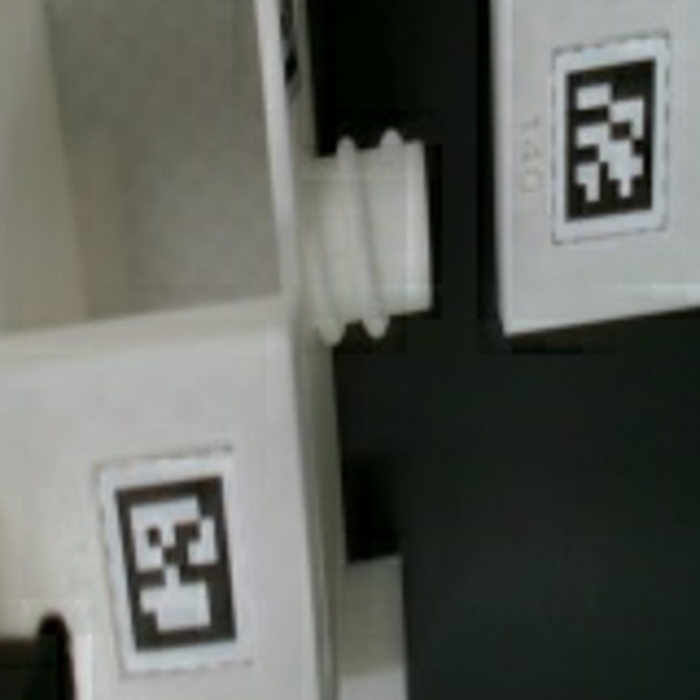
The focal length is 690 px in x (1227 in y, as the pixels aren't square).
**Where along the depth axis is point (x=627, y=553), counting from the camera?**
approximately 7.5 inches

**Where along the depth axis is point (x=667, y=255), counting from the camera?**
approximately 6.3 inches

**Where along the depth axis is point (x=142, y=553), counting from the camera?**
approximately 5.2 inches

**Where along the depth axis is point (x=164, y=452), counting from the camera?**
approximately 5.0 inches

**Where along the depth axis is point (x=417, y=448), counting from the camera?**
approximately 7.4 inches

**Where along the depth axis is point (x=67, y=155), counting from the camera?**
approximately 6.8 inches

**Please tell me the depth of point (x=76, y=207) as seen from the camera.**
approximately 6.9 inches

